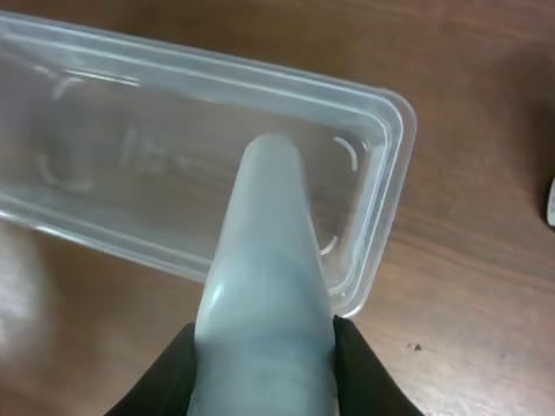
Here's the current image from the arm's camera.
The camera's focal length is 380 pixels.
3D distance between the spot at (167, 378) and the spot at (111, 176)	30.4 cm
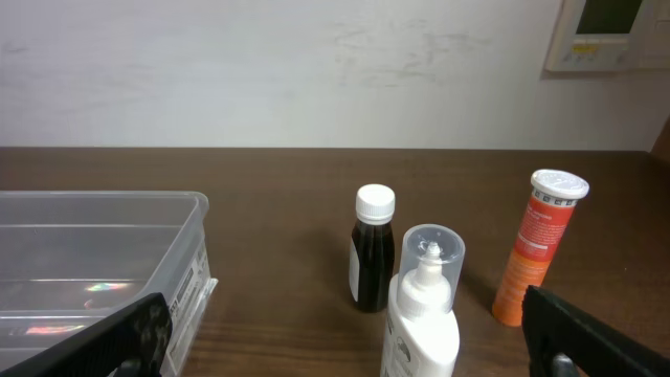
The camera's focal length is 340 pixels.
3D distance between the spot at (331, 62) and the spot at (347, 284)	37.4 cm
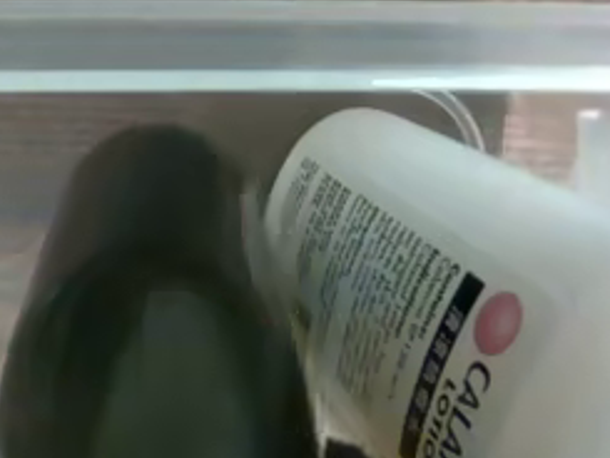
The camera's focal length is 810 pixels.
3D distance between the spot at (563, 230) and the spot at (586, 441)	2.3 cm
